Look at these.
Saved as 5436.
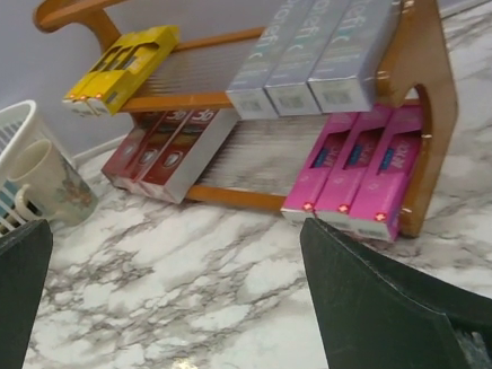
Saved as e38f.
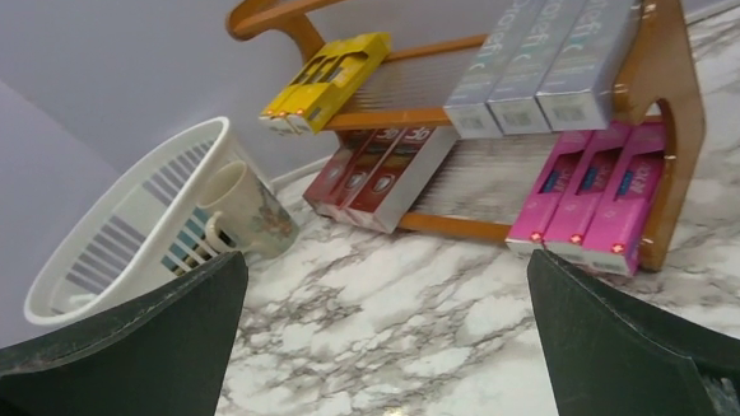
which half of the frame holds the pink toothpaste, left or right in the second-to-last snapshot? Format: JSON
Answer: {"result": "right"}
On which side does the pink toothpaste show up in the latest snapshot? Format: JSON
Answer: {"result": "right"}
